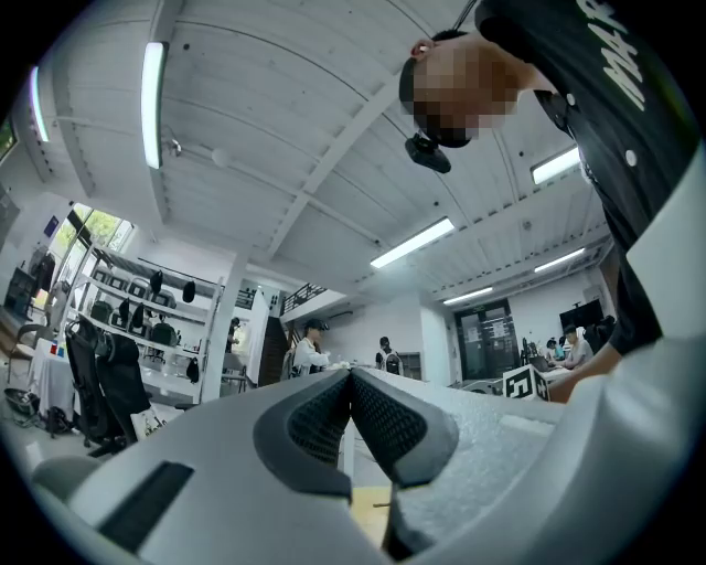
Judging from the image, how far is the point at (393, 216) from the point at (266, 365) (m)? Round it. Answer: 5.71 meters.
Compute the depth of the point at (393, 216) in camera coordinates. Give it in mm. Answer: 2105 millimeters.
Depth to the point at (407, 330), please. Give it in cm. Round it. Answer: 388 centimeters.
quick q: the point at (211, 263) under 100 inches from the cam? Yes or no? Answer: No.
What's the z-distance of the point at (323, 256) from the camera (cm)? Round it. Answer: 299 centimeters.
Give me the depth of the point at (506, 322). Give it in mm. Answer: 4021 millimeters.
